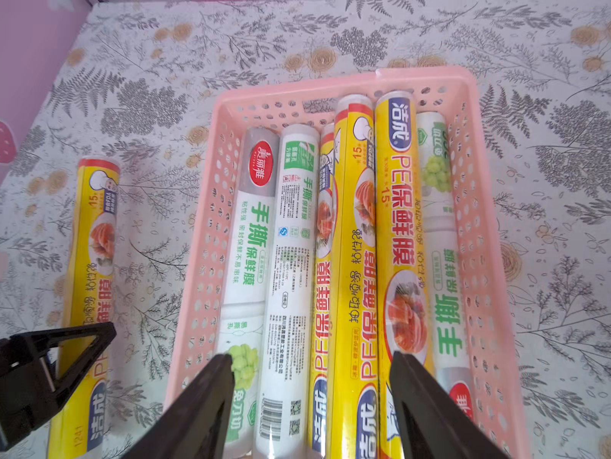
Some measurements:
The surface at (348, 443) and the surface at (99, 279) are 11.6 inches apart.
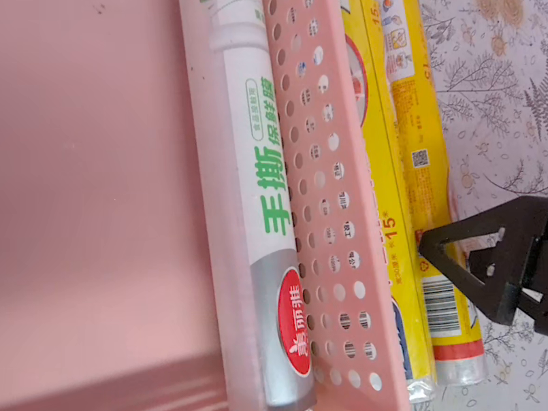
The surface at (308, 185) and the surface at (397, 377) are 4.2 inches apart.
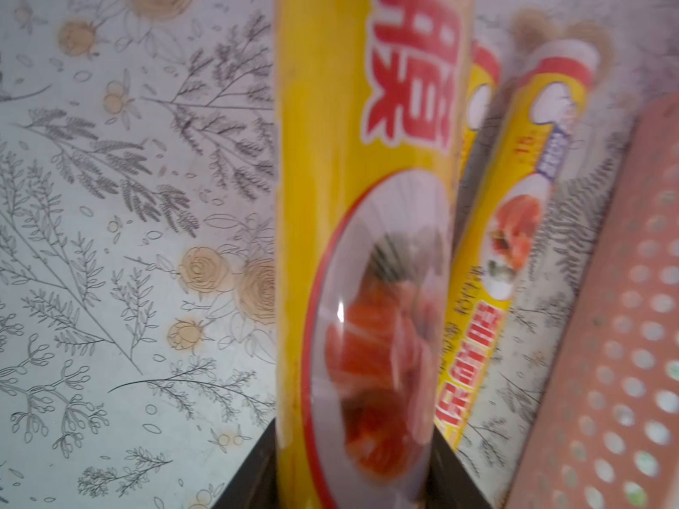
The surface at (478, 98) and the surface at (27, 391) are 12.1 inches apart.
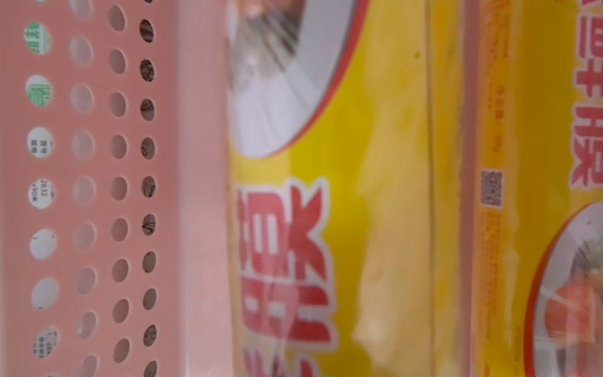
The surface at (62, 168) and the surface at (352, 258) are 4.8 inches apart.
